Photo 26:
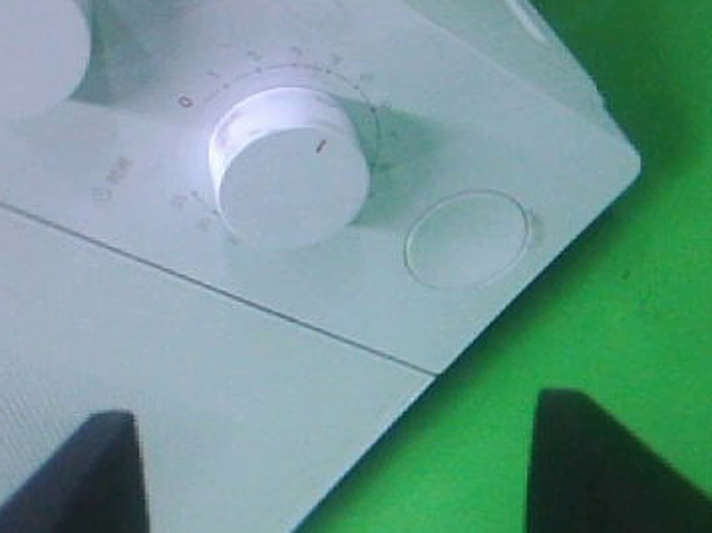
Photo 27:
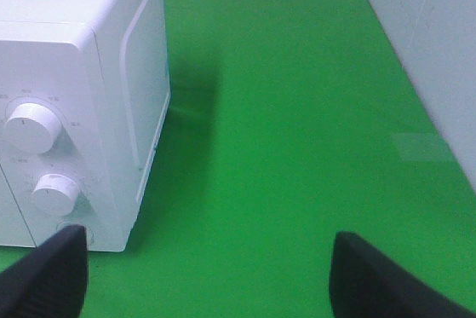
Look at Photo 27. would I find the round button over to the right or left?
left
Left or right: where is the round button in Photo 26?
right
